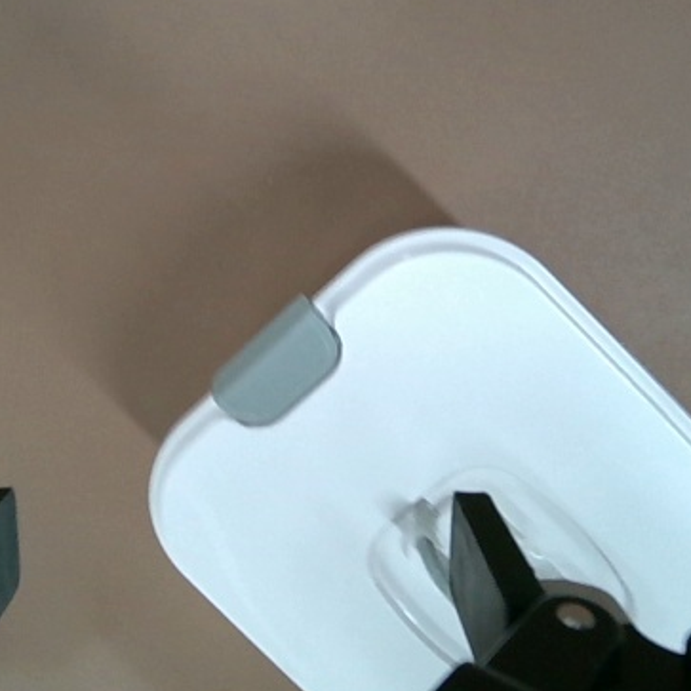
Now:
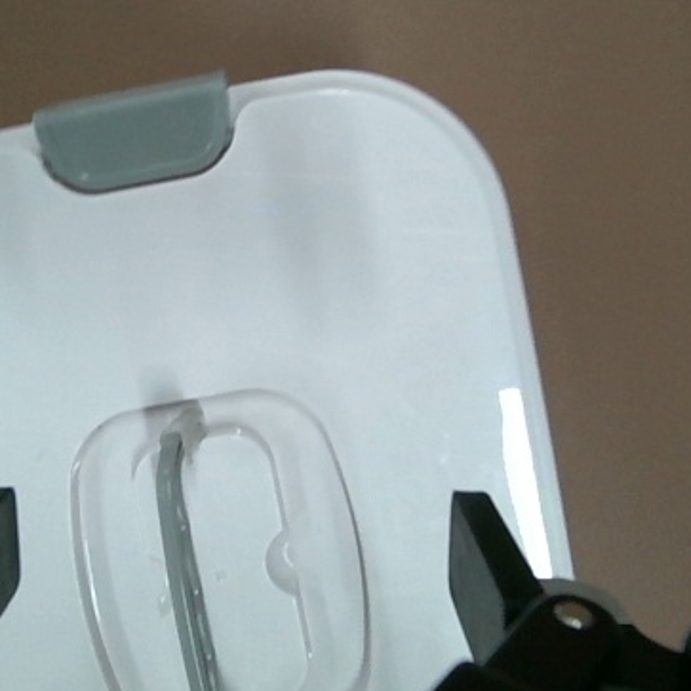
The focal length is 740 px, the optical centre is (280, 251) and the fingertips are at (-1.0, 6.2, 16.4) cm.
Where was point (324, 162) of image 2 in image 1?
[410, 317]
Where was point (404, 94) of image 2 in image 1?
[439, 239]
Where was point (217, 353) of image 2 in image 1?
[415, 465]
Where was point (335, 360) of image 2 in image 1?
[491, 428]
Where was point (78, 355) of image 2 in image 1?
[332, 513]
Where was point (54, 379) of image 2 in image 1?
[327, 535]
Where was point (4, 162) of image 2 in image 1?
[213, 434]
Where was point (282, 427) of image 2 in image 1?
[483, 481]
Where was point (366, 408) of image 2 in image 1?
[528, 445]
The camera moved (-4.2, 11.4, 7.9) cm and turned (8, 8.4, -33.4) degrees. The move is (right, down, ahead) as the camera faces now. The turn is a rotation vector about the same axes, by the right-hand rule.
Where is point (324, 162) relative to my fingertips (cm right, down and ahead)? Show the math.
Match in image 1: (410, 317)
Lens distortion: small
Corrected for the turn = (410, 317) rotated by (-8, -8.4, 33.4) degrees = (220, 448)
Disparity in y = 448 − 162 = 286 px
Pixels from centre = 448 − 251 = 197 px
Depth = (focal length × move down − pixels from centre × move ahead) ÷ disparity = (740 × 11.4 − 197 × 7.9) ÷ 286 = (8436 − 1556.3) ÷ 286 = 6879.7 ÷ 286 = 24.1 cm
Right of the camera = (x − centre x) × depth ÷ focal length = (324 − 280) × 24.1 ÷ 740 = 1.4 cm
Down from the camera = (y − centre y) × depth ÷ focal length = (162 − 251) × 24.1 ÷ 740 = -2.9 cm
From the fingertips = (right, down, depth) − fingertips = (1.4, -2.9, 24.1) − (-1.0, 6.2, 16.4) = (2.4, -9.1, 7.7) cm
If I closed now, would that point be between the fingertips? no
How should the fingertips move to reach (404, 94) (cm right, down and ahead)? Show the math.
Match in image 1: (439, 239)
Lens distortion: small
Corrected for the turn = (439, 239) rotated by (-8, -8.4, 33.4) degrees = (287, 395)
Disparity in y = 395 − 94 = 301 px
Pixels from centre = 395 − 251 = 144 px
Depth = (focal length × move down − pixels from centre × move ahead) ÷ disparity = (740 × 11.4 − 144 × 7.9) ÷ 301 = (8436 − 1137.6) ÷ 301 = 7298.4 ÷ 301 = 24.2 cm
Right of the camera = (x − centre x) × depth ÷ focal length = (404 − 280) × 24.2 ÷ 740 = 4.1 cm
Down from the camera = (y − centre y) × depth ÷ focal length = (94 − 251) × 24.2 ÷ 740 = -5.1 cm
From the fingertips = (right, down, depth) − fingertips = (4.1, -5.1, 24.2) − (-1.0, 6.2, 16.4) = (5.1, -11.3, 7.8) cm
If I closed now, would that point be between the fingertips? no
